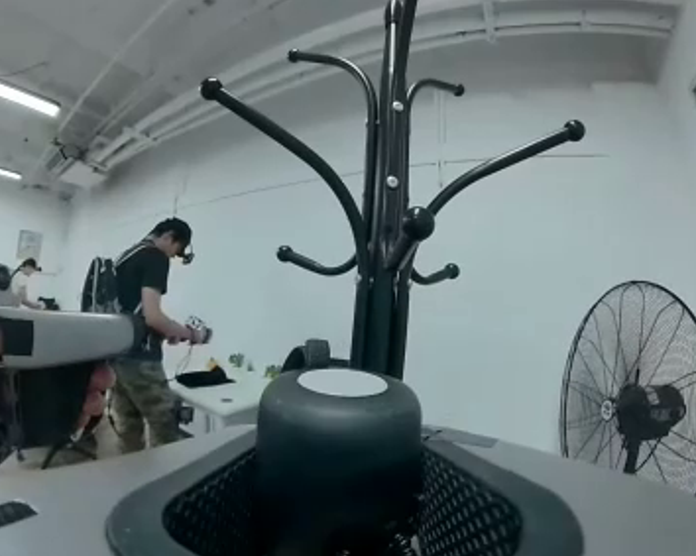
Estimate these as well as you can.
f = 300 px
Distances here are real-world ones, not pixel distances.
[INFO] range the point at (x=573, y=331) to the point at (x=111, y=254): 4585 mm
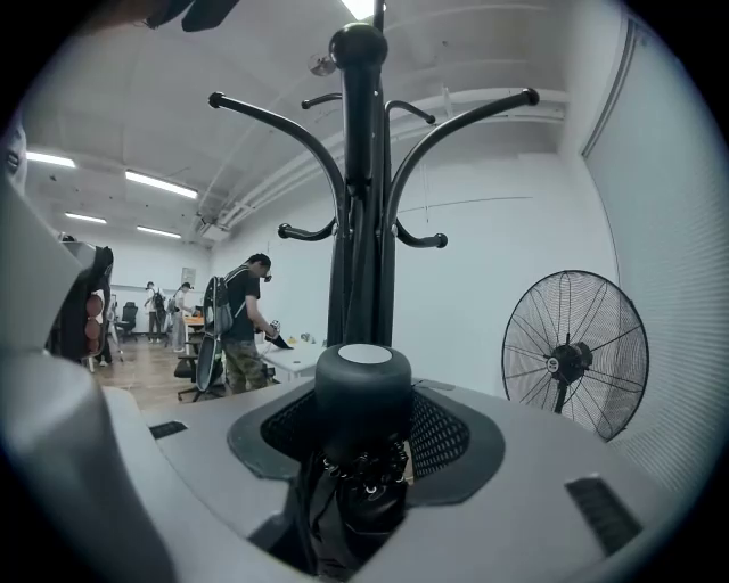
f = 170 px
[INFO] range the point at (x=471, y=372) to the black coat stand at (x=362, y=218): 1429 mm
